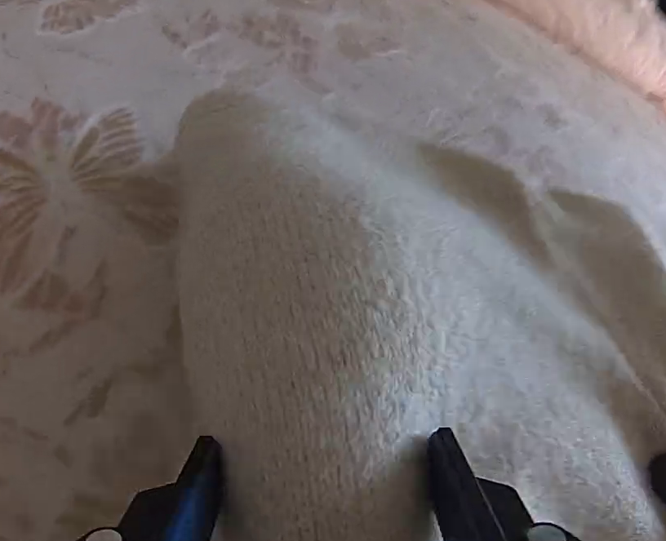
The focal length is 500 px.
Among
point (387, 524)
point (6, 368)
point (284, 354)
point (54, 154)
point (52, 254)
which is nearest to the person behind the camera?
point (387, 524)

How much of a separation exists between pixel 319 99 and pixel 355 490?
0.30m

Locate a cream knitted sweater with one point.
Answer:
[363, 312]

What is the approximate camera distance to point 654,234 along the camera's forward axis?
0.55 meters

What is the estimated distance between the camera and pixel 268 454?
4.51 inches

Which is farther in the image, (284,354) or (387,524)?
(284,354)

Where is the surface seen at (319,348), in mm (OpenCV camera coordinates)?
(-4, 20, 132)

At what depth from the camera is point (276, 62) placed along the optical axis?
0.36 meters

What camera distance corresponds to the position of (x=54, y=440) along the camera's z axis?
15.3 centimetres

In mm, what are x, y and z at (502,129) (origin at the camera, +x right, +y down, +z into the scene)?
(169, -143, 472)

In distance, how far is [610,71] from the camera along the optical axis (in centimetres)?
106.2

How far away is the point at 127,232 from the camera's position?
21.9 centimetres

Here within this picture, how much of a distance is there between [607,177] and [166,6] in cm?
52.7

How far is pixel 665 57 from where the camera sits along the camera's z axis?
1.11 metres

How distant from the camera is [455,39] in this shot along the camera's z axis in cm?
57.9

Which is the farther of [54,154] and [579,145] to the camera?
[579,145]

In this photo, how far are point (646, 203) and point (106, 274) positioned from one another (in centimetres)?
67.2

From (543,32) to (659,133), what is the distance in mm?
370
